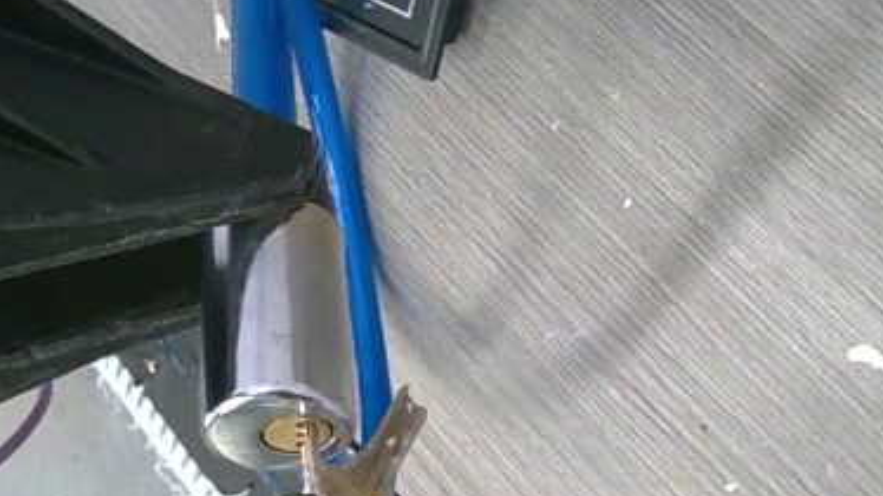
Prompt: Which side should I shove the chrome cylinder near x=279, y=315 from, left or right, so it slides out of the frame across the closer side edge?
Response: right

Prompt: Turned upside down by a half turn, would the image show the chrome cylinder near x=279, y=315 in its left half?
Response: no

